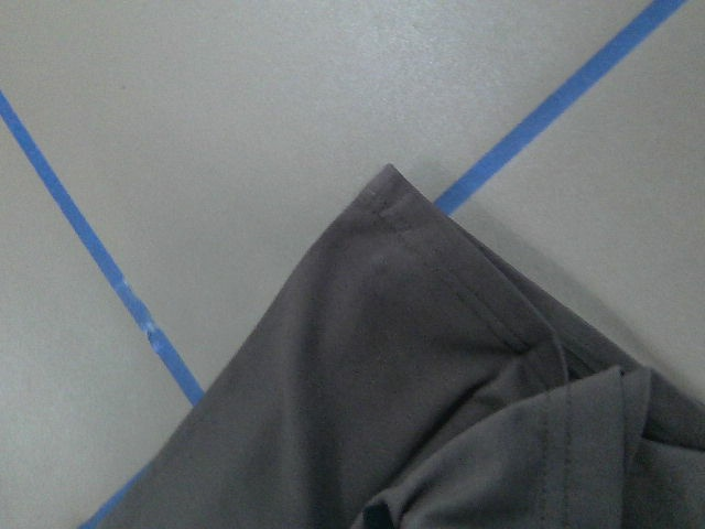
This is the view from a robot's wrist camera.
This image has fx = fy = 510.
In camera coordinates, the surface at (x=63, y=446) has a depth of 293 mm.
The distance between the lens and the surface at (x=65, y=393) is 296 mm.
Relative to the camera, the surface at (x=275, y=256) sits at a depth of 263 mm.
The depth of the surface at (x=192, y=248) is 280 mm.
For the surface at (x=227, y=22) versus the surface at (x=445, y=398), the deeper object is the surface at (x=227, y=22).
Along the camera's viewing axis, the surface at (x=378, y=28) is 261 mm out.
